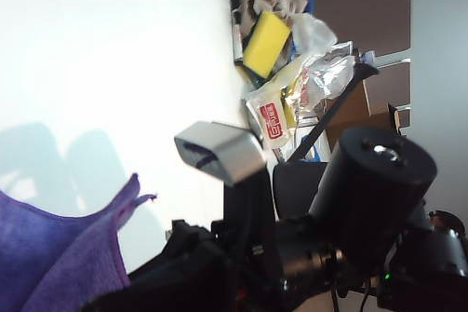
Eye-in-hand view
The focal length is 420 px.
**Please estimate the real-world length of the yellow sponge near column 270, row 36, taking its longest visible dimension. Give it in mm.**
105mm.

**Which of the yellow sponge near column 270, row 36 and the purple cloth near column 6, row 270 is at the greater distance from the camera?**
The yellow sponge.

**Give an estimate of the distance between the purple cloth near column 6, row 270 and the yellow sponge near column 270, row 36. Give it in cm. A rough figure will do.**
66cm.

